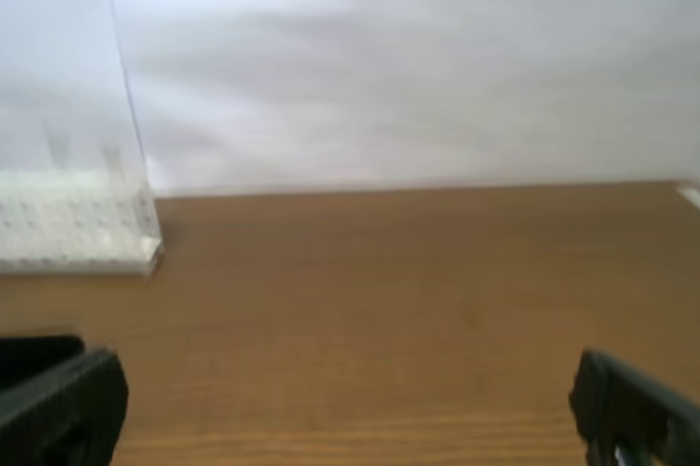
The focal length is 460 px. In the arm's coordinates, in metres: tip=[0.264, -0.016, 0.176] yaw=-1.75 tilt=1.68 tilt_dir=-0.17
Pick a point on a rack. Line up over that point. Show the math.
Rack: pixel (50, 225)
Going straight down, the gripper lands: below the picture
Error right in the picture ≈ -0.306 m
Error up in the picture ≈ 0.291 m
Picture right, in the arm's axes = (cos(yaw), sin(yaw)) = (cos(-1.75), sin(-1.75)) = (-0.178, -0.984)
Picture up, in the arm's axes = (-sin(yaw), cos(yaw)) = (0.984, -0.178)
Move = error right · picture right + error up · picture up = -0.306 · (-0.178, -0.984) + 0.291 · (0.984, -0.178) = (0.341, 0.249) m
New position = tip + move = (0.264, -0.016) + (0.341, 0.249) = (0.605, 0.233) m
Length of the move = √(0.341² + 0.249²) = 0.422 m
Lined up already (within 0.02 m)? 0.422 ≥ 0.02, so no
